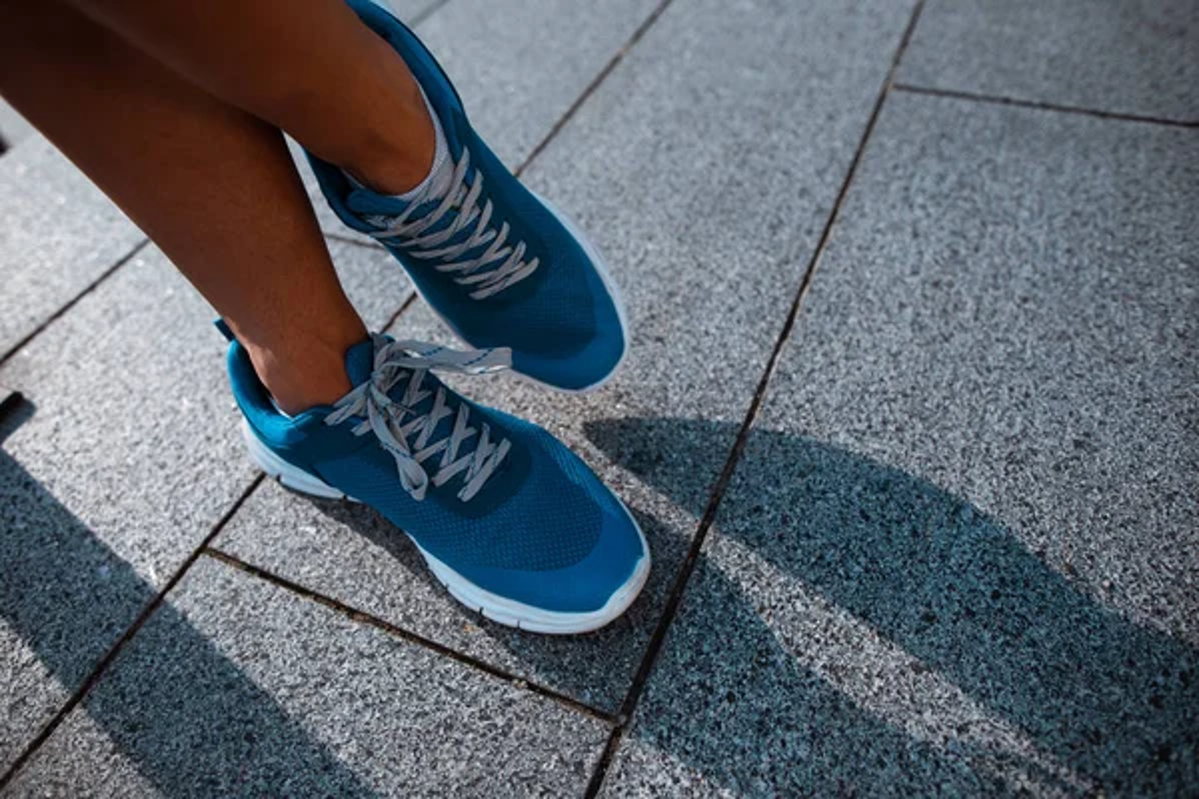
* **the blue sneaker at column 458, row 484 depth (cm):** 65.7
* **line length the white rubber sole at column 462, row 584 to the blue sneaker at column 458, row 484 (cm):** 5.6
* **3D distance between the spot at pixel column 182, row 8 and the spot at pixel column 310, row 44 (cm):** 6.0
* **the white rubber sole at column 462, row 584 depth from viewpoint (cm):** 66.5
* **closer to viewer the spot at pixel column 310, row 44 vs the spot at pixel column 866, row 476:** spot at pixel column 310, row 44
